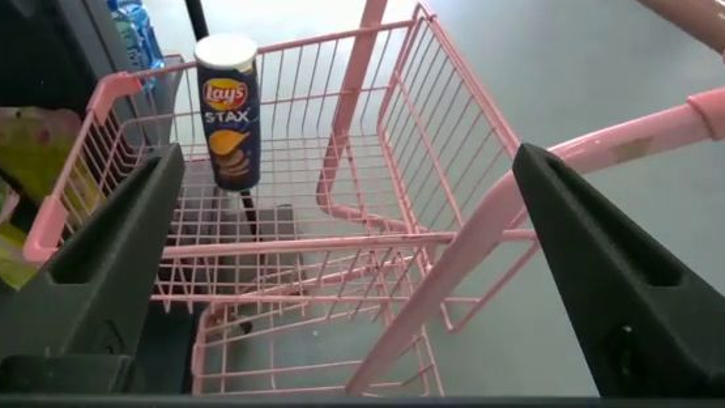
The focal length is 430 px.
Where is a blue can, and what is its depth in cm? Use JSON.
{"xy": [226, 50], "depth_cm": 46.5}
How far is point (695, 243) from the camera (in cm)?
120.0
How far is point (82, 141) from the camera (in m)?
0.49
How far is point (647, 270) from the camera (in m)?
0.08
